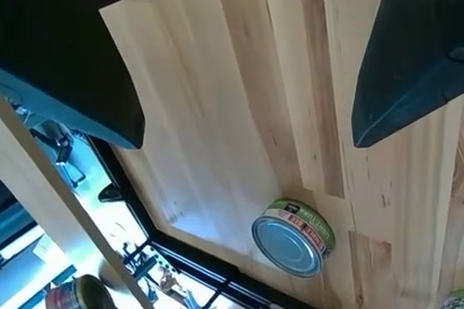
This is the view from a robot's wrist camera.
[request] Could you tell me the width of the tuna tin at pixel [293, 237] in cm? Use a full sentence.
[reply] The real-world width of the tuna tin at pixel [293, 237] is close to 8.0 cm.
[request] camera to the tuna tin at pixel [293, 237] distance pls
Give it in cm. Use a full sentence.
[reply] Relative to the camera, the tuna tin at pixel [293, 237] sits at a depth of 36.3 cm.
